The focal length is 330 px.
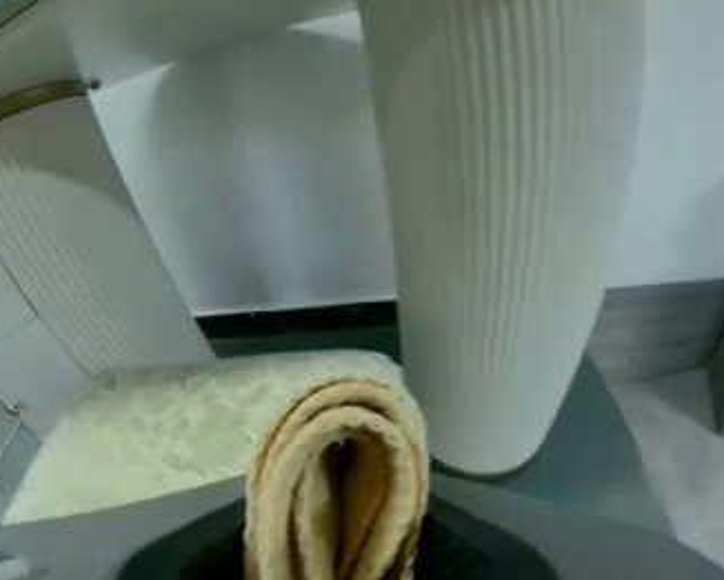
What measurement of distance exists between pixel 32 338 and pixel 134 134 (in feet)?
1.74

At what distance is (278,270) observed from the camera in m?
0.84

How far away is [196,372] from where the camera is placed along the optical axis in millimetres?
279

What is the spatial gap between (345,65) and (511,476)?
81.5 cm

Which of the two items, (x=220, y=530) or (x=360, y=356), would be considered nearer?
(x=220, y=530)

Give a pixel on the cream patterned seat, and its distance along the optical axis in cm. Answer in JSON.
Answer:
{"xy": [174, 430], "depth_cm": 22.7}

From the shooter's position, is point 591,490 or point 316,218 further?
point 316,218

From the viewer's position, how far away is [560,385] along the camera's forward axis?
42.9cm

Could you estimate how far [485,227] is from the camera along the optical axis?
0.29m

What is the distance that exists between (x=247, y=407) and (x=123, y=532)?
0.19m

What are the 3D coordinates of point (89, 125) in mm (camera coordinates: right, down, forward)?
(-387, -243, 371)

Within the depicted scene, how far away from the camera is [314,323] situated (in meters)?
0.93

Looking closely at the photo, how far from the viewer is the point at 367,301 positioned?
2.902 feet

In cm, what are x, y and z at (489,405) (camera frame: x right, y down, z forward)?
(17.4, 15.4, 42.6)

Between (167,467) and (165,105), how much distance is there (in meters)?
0.71

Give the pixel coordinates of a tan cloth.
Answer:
[336,476]

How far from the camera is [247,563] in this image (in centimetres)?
6.3

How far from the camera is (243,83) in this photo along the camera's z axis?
0.58m

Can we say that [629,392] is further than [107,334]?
Yes
